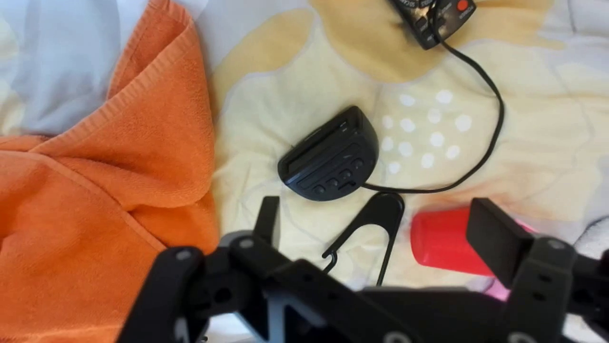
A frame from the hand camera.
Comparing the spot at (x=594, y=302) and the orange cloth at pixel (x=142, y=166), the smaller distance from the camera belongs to the spot at (x=594, y=302).
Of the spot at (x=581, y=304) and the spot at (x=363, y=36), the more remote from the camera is the spot at (x=363, y=36).
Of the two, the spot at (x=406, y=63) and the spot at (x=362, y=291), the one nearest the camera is the spot at (x=362, y=291).
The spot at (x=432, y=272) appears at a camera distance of 0.442m.
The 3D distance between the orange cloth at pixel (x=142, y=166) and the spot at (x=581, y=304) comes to 0.331m.
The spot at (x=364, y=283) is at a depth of 0.450m.
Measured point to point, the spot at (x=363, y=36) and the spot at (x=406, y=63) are 0.045m apart.
